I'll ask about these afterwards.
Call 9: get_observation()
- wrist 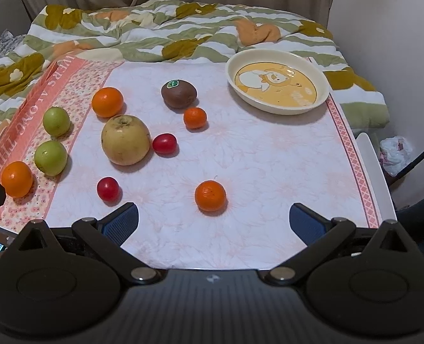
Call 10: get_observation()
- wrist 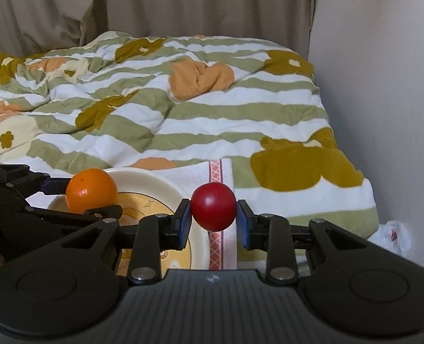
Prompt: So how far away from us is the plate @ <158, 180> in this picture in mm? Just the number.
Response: 261

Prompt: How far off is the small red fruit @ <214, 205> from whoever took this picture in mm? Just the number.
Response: 135

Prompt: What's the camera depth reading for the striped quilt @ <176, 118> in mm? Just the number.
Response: 666

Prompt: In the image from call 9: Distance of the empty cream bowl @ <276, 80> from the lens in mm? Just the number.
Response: 429

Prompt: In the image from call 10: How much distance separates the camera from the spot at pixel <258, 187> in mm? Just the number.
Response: 427

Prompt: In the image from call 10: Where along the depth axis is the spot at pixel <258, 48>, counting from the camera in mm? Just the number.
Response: 895

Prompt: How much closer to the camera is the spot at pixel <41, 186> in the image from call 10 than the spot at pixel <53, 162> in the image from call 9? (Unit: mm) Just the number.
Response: 84

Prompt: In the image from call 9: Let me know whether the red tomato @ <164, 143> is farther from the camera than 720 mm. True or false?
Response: False.

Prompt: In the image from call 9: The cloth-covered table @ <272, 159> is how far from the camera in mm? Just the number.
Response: 335

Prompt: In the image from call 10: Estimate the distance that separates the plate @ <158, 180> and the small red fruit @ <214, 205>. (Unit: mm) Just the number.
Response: 140

